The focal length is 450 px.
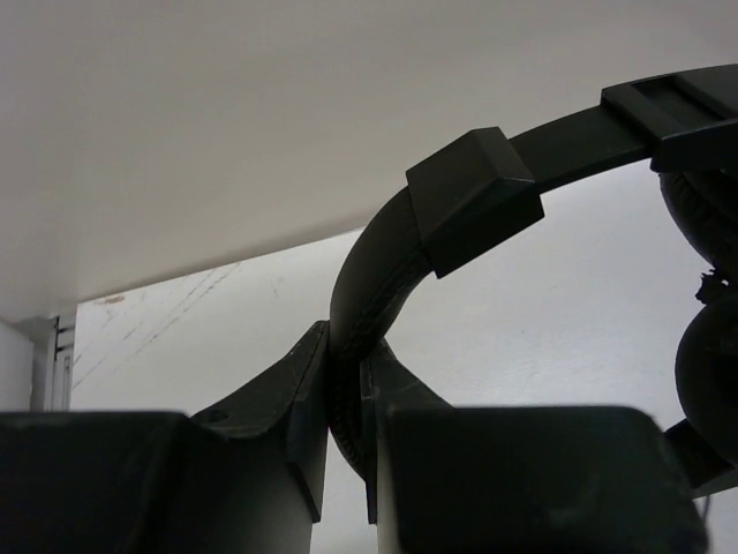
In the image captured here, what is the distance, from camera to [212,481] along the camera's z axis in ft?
0.141

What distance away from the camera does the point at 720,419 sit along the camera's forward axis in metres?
0.155

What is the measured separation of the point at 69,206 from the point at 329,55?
33.0 cm

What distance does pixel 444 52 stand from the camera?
0.463 meters

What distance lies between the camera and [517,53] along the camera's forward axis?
49.1 centimetres

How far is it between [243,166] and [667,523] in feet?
1.763

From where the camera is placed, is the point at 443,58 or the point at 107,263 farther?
the point at 107,263

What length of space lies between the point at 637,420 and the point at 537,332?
0.564m

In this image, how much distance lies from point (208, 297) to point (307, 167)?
23.8 centimetres

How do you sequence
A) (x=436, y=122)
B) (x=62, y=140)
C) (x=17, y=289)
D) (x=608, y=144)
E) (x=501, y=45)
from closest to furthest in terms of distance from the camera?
(x=608, y=144), (x=62, y=140), (x=501, y=45), (x=436, y=122), (x=17, y=289)

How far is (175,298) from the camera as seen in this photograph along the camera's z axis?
25.21 inches

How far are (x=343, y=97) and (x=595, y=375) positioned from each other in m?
0.432

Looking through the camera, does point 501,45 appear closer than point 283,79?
No

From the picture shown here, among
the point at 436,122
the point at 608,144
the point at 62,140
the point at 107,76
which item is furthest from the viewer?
the point at 436,122

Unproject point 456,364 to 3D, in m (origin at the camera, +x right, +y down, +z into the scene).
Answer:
(0.104, 0.100, 0.560)

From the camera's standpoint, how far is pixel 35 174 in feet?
1.481

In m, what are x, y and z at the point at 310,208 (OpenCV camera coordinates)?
(-0.084, -0.103, 0.619)

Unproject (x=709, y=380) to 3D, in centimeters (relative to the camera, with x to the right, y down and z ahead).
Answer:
(11.9, 3.4, 15.8)

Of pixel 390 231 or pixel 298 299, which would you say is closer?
pixel 390 231

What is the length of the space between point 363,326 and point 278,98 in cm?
41.0

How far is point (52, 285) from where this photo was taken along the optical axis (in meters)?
0.606

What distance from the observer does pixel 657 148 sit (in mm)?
89

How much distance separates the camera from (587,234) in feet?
2.040
